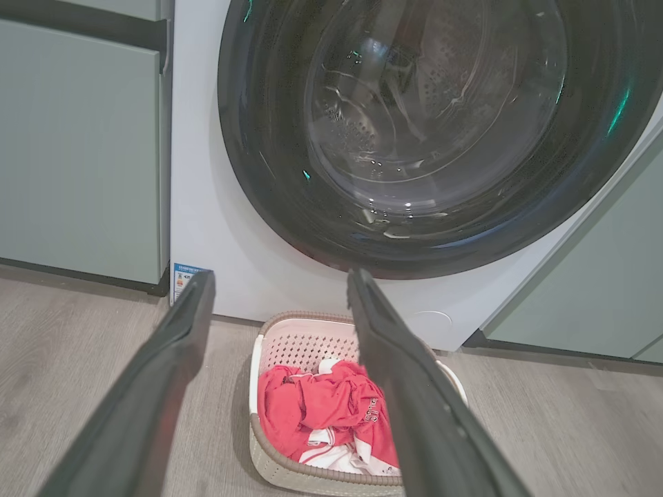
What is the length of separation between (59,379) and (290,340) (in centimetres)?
39.7

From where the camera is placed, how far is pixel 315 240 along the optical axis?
0.491 meters

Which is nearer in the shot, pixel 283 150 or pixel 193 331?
pixel 193 331

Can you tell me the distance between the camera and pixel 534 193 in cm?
47.6

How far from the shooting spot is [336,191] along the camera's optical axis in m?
0.493

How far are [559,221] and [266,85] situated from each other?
16.56 inches

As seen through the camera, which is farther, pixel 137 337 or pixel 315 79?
pixel 137 337

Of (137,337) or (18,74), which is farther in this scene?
(137,337)

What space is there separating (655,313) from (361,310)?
0.933m

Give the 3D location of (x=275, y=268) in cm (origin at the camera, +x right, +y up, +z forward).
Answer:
(-9.8, -3.5, 57.9)

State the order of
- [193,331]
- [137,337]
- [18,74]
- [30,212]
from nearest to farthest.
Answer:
[193,331] < [18,74] < [30,212] < [137,337]

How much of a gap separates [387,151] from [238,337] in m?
0.448

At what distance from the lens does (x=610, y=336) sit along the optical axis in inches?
31.21

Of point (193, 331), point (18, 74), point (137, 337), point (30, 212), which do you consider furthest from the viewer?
point (137, 337)

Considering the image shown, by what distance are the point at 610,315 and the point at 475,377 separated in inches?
11.58

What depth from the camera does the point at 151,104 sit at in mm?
389

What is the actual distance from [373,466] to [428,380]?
54.2 cm

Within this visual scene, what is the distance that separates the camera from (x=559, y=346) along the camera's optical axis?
0.802 m

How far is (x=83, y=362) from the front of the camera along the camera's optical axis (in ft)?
1.806

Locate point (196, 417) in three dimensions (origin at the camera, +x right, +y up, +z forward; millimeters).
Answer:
(-217, -274, 528)

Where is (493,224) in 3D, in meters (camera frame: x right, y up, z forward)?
(0.225, 0.033, 0.504)

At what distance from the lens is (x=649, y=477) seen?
0.727m

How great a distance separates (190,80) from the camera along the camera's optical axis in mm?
376
